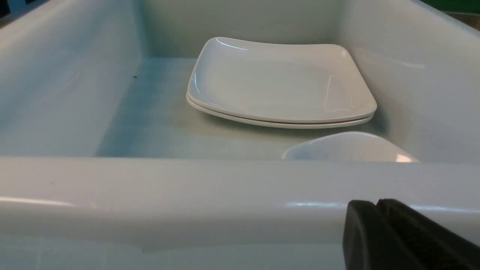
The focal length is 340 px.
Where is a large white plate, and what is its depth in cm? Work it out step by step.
Pixel: (269, 83)
Endpoints: (191, 76), (367, 87)
Size in pixels = sqrt((367 - 191)^2 + (87 - 76)^2) = 176 px
Real size: about 23.6 cm
Distance from the camera = focal length * real size / size in pixels = 340 * 23.6 / 176 = 45.6 cm
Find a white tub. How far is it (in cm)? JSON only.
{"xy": [224, 208], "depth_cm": 12.5}
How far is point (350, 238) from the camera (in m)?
0.109
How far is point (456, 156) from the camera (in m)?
0.305
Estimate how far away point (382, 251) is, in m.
0.086
